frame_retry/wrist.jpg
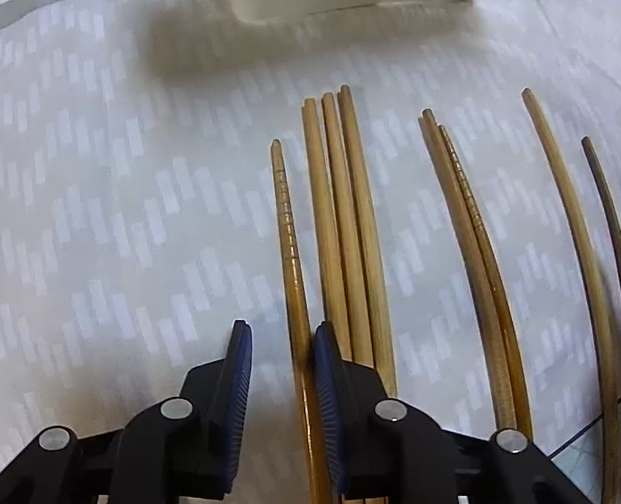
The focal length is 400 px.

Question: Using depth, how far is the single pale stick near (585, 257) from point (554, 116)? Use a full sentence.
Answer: distance from the single pale stick near (585, 257) to point (554, 116) is roughly 0.072 meters

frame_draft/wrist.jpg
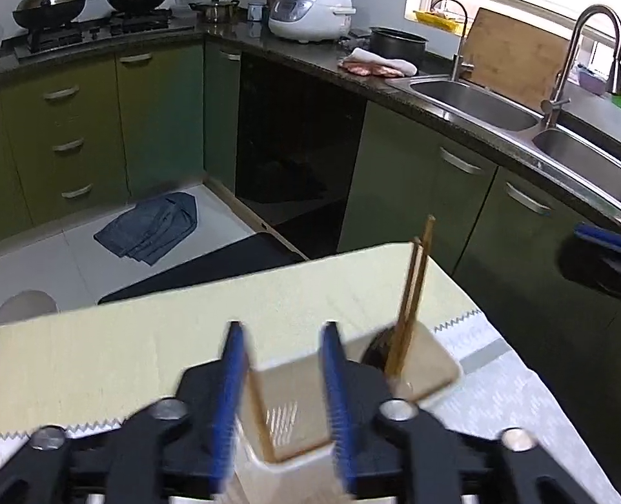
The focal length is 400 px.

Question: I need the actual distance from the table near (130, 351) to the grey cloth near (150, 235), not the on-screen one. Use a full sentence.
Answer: Between the table near (130, 351) and the grey cloth near (150, 235), the distance is 1.336 meters.

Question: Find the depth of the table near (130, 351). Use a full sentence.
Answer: Along the camera's viewing axis, the table near (130, 351) is 0.388 meters out.

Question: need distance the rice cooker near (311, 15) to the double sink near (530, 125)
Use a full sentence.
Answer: The Euclidean distance from the rice cooker near (311, 15) to the double sink near (530, 125) measures 0.843 meters.

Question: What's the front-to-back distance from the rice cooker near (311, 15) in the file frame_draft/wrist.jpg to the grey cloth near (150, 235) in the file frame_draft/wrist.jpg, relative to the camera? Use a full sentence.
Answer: Along the optical axis, the grey cloth near (150, 235) in the file frame_draft/wrist.jpg is offset behind the rice cooker near (311, 15) in the file frame_draft/wrist.jpg by 0.361 meters.

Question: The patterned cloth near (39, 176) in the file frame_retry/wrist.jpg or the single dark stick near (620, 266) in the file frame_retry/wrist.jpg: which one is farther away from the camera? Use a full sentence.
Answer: Given the patterned cloth near (39, 176) in the file frame_retry/wrist.jpg and the single dark stick near (620, 266) in the file frame_retry/wrist.jpg, the farther one from the lens is the single dark stick.

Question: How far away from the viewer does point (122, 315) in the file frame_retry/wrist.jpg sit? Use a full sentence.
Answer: Measured from the camera, point (122, 315) in the file frame_retry/wrist.jpg is 0.123 meters away.

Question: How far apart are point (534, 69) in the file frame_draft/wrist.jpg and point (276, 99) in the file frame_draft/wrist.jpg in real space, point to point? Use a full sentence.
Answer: Point (276, 99) in the file frame_draft/wrist.jpg lies at a distance from point (534, 69) in the file frame_draft/wrist.jpg of about 0.900 meters.

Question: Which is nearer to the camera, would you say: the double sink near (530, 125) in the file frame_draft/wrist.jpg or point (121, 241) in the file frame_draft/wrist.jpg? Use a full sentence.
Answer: Between point (121, 241) in the file frame_draft/wrist.jpg and the double sink near (530, 125) in the file frame_draft/wrist.jpg, the nearer to the camera turns out to be the double sink near (530, 125) in the file frame_draft/wrist.jpg.

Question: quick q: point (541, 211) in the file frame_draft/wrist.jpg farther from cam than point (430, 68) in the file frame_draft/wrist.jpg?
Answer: No

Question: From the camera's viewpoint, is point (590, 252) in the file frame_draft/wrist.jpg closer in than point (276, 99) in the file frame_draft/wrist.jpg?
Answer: Yes

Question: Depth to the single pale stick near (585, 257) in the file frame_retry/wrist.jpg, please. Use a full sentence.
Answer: From the lens, the single pale stick near (585, 257) in the file frame_retry/wrist.jpg is about 0.158 meters away.

